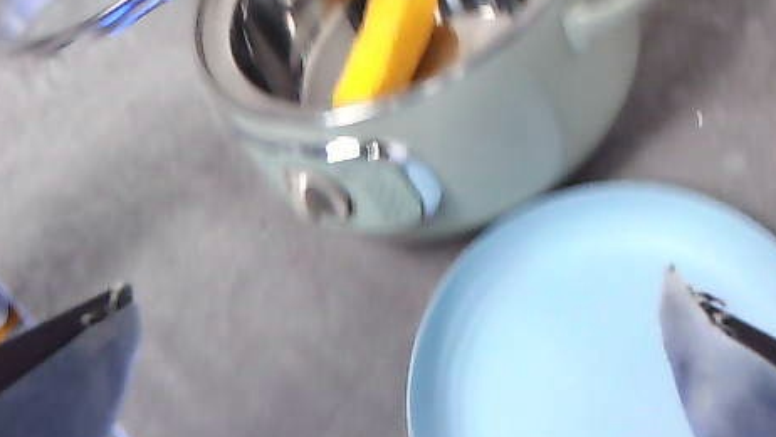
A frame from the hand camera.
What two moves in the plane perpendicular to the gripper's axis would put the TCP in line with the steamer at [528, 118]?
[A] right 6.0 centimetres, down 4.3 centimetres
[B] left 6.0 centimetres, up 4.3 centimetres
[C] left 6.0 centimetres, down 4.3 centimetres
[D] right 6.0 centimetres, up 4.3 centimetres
A
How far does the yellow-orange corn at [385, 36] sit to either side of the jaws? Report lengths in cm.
Left 1.2 centimetres
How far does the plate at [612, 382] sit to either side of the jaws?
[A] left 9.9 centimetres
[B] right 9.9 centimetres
B
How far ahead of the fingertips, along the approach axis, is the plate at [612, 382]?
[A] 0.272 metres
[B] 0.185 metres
B
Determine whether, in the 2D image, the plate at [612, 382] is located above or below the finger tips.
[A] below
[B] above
A
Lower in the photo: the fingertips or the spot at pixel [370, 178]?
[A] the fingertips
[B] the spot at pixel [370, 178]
A
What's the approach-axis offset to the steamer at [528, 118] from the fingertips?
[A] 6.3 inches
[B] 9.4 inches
B
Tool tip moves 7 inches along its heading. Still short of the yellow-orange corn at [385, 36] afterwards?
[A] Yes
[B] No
A
